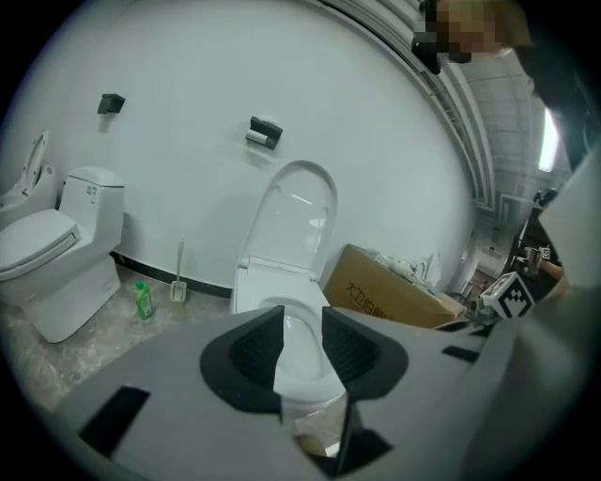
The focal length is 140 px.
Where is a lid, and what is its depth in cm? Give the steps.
Pixel: (293, 224)
Endpoints: (282, 263), (306, 161)
Span in pixels = √((306 - 282)² + (263 - 161)²) = 105 px
Actual span ≈ 48.1 cm
Distance = focal length · actual span / span in pixels = 140 · 48.1 / 105 = 64.1 cm
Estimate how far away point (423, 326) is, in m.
0.42
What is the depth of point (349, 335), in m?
0.07
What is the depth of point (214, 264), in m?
0.80
